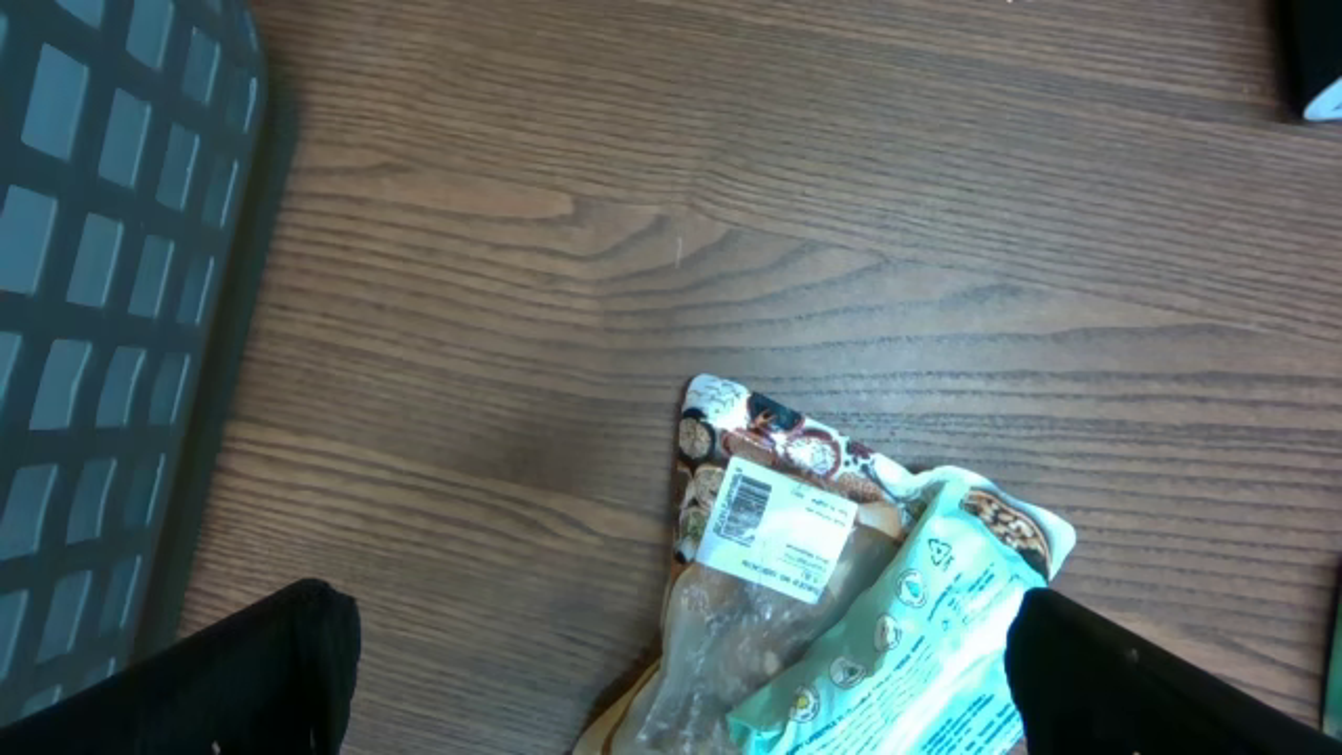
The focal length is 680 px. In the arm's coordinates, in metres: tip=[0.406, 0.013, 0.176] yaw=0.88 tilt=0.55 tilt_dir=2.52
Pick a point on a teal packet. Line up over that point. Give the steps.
Teal packet: at (896, 688)
Where the gripper would land: (688, 512)
Gap right in the image ≈ 0.069 m
Gap up in the image ≈ -0.055 m
Image right, in the arm's axes = (cos(yaw), sin(yaw)) = (cos(0.88), sin(0.88)) = (0.637, 0.771)
Image up, in the arm's axes = (-sin(yaw), cos(yaw)) = (-0.771, 0.637)
Move = gap right × image right + gap up × image up = 0.069 × (0.637, 0.771) + (-0.055) × (-0.771, 0.637) = (0.086, 0.018) m
Goal = tip + move = (0.406, 0.013) + (0.086, 0.018) = (0.492, 0.031) m
Length of the move = √(0.086² + 0.018²) = 0.088 m
Already lined up (within 0.02 m)? 0.088 ≥ 0.02, so no
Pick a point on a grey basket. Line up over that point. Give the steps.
Grey basket: at (133, 74)
Where the gripper would land: (688, 512)
Gap right in the image ≈ -0.155 m
Gap up in the image ≈ 0.126 m
Image right, in the arm's axes = (cos(yaw), sin(yaw)) = (cos(0.88), sin(0.88)) = (0.637, 0.771)
Image up, in the arm's axes = (-sin(yaw), cos(yaw)) = (-0.771, 0.637)
Move = gap right × image right + gap up × image up = -0.155 × (0.637, 0.771) + 0.126 × (-0.771, 0.637) = (-0.196, -0.039) m
Goal = tip + move = (0.406, 0.013) + (-0.196, -0.039) = (0.210, -0.026) m
Length of the move = √((-0.196)² + (-0.039)²) = 0.200 m
Already lined up (within 0.02 m)? 0.200 ≥ 0.02, so no
